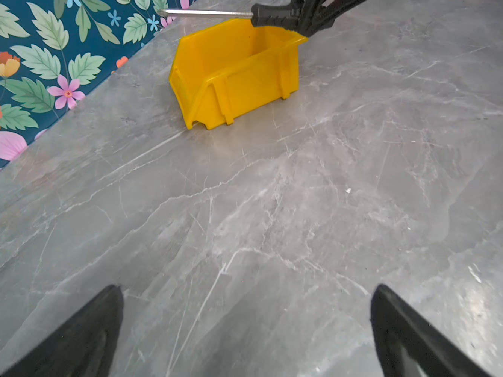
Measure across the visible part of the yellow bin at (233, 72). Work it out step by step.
Real size ~ 18.2 cm
Edge pixels: (174, 92), (297, 47)
Size in the image = sqrt((297 - 174)**2 + (92 - 47)**2) = 131 px
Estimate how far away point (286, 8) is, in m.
0.21
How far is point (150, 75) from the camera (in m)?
0.50
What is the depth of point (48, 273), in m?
0.27
